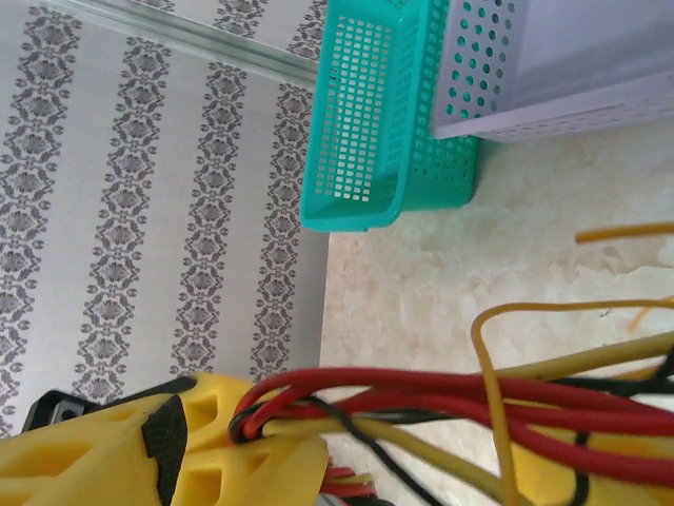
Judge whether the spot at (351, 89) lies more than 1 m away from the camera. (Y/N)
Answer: N
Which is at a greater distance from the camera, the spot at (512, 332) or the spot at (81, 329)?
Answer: The spot at (81, 329) sits farther back.
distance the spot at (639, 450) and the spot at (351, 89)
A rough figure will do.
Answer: The distance is about 0.58 m.
